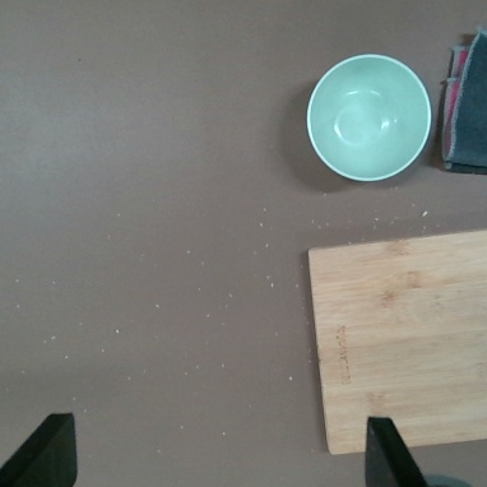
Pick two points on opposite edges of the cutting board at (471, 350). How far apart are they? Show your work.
Actual span ≈ 23.5 cm
Edge pixels: (459, 233), (481, 437)
Span in pixels = sqrt((481 - 459)^2 + (437 - 233)^2) = 205 px
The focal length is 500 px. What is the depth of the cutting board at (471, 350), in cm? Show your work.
Distance = focal length * actual span / span in pixels = 500 * 23.5 / 205 = 57.3 cm
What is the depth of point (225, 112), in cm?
52.9
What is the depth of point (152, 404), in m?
0.571
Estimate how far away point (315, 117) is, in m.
0.491
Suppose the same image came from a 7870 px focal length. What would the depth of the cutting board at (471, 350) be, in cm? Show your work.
Distance = focal length * actual span / span in pixels = 7870 * 23.5 / 205 = 902.2 cm
